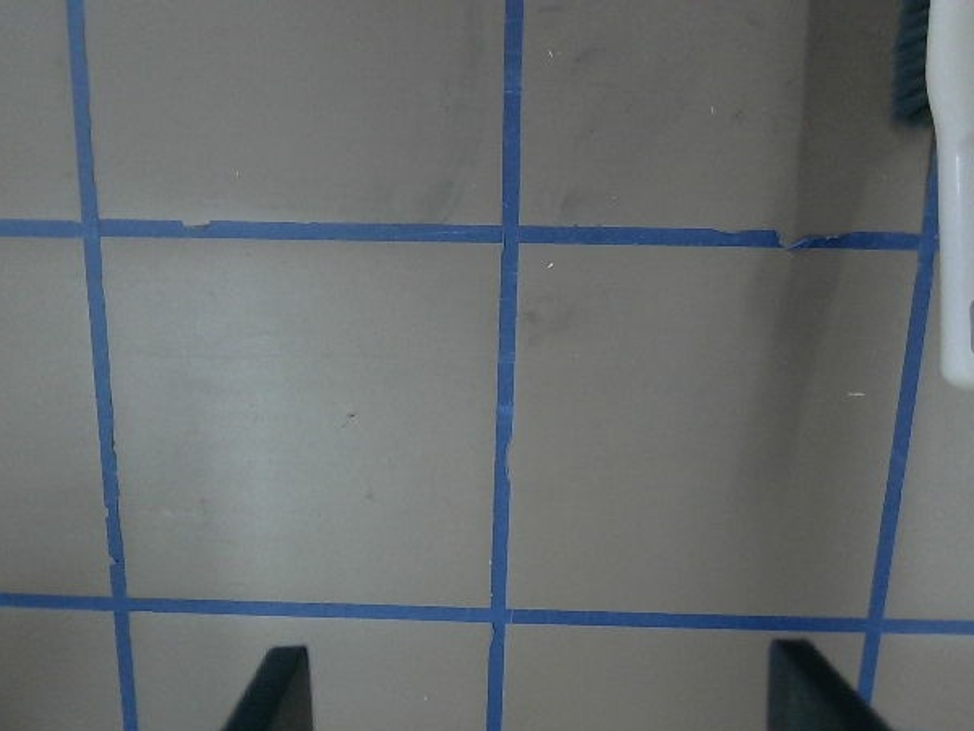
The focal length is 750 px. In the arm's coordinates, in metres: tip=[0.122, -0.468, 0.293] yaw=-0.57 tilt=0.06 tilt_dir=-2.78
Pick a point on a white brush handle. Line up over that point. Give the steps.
White brush handle: pixel (960, 39)
Spot straight below the gripper: (519, 416)
Error right in the image ~ 0.209 m
Error up in the image ~ 0.192 m
Image right, in the arm's axes = (cos(yaw), sin(yaw)) = (cos(-0.57), sin(-0.57)) = (0.842, -0.540)
Image up, in the arm's axes = (-sin(yaw), cos(yaw)) = (0.540, 0.842)
Move = error right * image right + error up * image up = 0.209 * (0.842, -0.540) + 0.192 * (0.540, 0.842) = (0.280, 0.049) m
Goal = tip + move = (0.122, -0.468) + (0.280, 0.049) = (0.402, -0.419) m
Length of the move = sqrt(0.280**2 + 0.049**2) = 0.284 m
Lined up already (within 0.02 m)? 0.284 >= 0.02, so no
